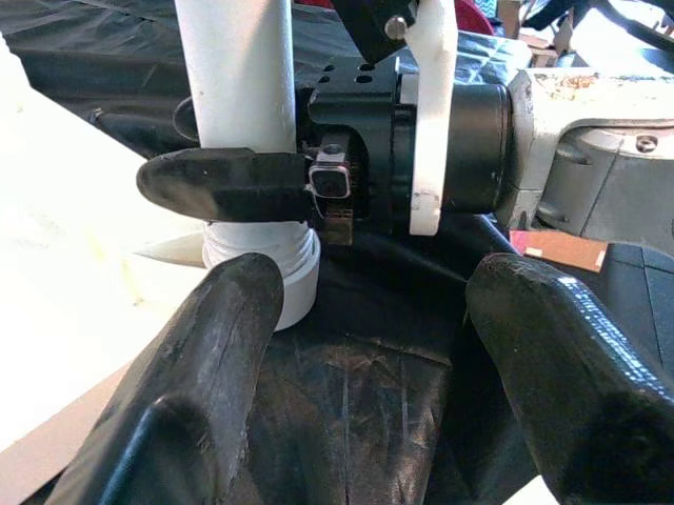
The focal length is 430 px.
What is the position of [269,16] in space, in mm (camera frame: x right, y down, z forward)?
(-19, -61, 111)

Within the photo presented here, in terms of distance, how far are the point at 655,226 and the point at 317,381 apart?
12.2 centimetres

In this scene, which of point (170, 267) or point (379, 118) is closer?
point (379, 118)

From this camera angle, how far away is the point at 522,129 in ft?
0.408

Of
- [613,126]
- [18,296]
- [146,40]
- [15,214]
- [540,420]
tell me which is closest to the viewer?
[540,420]

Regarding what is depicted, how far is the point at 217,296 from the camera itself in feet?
0.237

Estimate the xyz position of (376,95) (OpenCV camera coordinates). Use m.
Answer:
(0.010, -0.045, 0.124)

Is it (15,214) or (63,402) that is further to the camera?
(15,214)

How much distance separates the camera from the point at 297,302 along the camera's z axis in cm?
17.1

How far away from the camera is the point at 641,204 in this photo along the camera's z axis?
117 mm

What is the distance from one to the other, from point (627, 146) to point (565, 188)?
20mm

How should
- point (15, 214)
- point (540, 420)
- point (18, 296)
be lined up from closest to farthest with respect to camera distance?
point (540, 420) < point (18, 296) < point (15, 214)

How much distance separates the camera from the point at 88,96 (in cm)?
31.3

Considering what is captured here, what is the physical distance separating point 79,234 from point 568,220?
18.7 cm

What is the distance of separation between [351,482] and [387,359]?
0.049 metres

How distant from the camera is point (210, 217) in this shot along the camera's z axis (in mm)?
138

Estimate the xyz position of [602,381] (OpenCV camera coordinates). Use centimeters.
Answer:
(3.5, 1.8, 5.7)

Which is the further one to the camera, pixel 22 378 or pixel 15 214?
pixel 15 214

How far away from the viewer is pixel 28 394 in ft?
0.400

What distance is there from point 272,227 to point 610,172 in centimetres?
10.4

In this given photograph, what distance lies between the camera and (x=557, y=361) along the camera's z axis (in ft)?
0.213

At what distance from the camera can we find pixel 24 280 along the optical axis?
0.522ft
